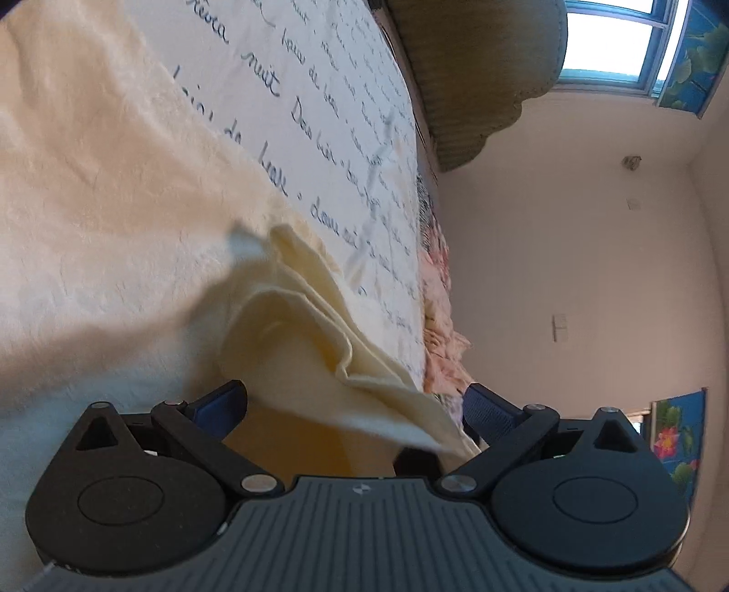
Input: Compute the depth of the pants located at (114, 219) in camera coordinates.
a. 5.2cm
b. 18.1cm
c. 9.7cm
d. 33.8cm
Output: c
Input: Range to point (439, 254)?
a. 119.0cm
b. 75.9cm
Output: a
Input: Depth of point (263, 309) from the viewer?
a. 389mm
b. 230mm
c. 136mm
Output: c
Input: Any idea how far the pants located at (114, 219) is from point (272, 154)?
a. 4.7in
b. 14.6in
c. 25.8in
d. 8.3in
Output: a
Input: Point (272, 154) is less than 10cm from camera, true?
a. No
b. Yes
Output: a
